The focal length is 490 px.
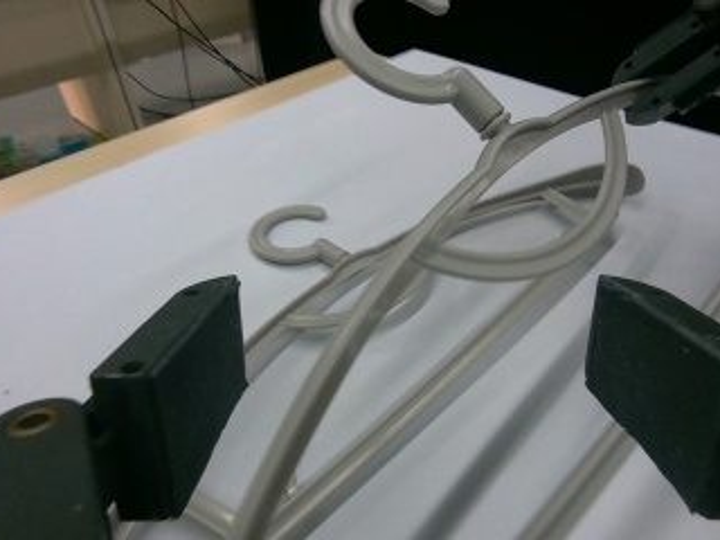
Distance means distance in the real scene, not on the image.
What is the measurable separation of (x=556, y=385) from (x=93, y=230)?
1.057 ft

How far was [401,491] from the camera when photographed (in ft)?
0.687

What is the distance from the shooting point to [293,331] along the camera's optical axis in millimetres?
274

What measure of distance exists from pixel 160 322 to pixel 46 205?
14.44 inches

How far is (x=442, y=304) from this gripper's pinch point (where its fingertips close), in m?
0.185

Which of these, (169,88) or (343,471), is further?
(169,88)

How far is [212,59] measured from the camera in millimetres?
1877

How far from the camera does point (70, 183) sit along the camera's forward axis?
43.3cm

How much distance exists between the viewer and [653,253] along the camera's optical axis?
32.5 centimetres

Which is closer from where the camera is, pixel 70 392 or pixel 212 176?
pixel 70 392

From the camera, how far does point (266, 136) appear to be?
45.7cm

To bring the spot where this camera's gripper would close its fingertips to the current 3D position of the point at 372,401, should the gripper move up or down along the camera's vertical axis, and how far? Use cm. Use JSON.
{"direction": "down", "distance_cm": 5.9}

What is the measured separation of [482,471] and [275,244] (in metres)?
0.198

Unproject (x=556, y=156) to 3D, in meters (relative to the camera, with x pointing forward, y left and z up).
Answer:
(0.421, -0.173, 0.100)

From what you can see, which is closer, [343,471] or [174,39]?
[343,471]

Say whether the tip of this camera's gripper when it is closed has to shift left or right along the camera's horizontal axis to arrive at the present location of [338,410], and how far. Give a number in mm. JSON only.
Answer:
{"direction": "left", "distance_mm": 25}

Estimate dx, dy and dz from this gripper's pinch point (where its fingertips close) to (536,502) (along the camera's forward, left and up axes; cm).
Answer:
(9.2, -6.1, -9.3)

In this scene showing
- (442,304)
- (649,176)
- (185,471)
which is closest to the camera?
(185,471)

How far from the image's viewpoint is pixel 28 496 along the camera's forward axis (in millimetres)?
51

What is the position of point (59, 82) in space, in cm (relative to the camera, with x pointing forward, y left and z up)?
(147.6, 90.0, 56.4)

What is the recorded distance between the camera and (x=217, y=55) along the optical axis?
1.788 metres

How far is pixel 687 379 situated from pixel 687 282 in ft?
0.924

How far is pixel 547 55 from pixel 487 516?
1005 millimetres

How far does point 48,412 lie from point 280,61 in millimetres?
1595

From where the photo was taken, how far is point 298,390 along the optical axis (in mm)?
248

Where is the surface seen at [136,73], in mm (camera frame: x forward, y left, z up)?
(1794, 817, 720)

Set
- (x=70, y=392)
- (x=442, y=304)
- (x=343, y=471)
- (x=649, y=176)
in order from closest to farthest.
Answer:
(x=343, y=471)
(x=70, y=392)
(x=442, y=304)
(x=649, y=176)
